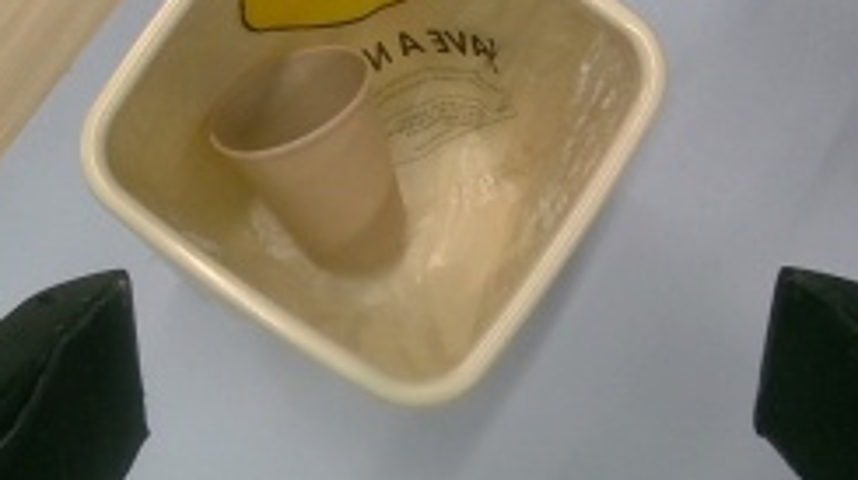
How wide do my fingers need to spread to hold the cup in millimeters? About 64 mm
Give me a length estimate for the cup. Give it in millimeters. About 104 mm
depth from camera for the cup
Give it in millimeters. About 353 mm
